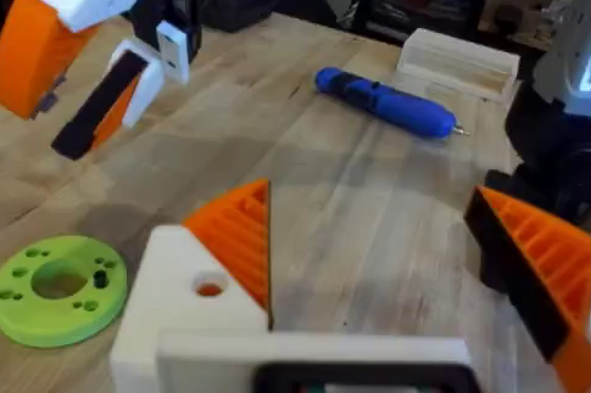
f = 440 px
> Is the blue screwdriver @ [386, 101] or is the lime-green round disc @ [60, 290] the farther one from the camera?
The blue screwdriver is the more distant one.
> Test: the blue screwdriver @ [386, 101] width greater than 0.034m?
yes
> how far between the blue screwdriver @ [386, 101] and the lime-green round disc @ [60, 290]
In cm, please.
Approximately 45.1cm.
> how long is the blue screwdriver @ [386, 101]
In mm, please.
I'd say 223mm.
